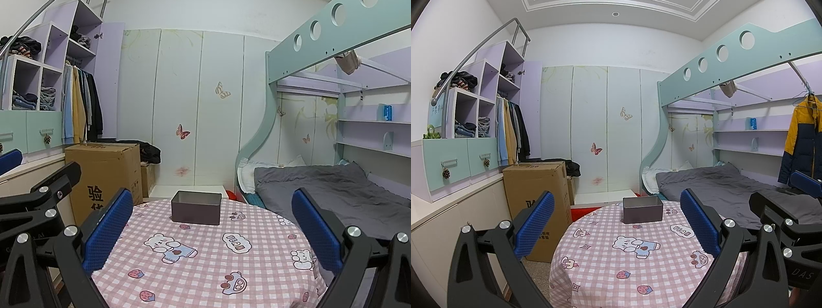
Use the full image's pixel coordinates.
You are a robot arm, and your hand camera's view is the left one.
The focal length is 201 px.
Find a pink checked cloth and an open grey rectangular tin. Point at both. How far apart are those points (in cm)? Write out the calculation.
Pink checked cloth: pixel (200, 277), depth ≈ 31.4 cm
Open grey rectangular tin: pixel (196, 207), depth ≈ 53.4 cm
Offset across the image ≈ 7.2 cm
Depth offset = 53.4 - 31.4 = 22.0 cm
Straight-line distance = sqrt(offset across the image^2 + depth offset^2) = sqrt(7.2^2 + 22.0^2) = 23.1 cm
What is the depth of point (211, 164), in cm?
179.6
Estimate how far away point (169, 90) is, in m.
1.72
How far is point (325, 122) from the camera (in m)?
1.86
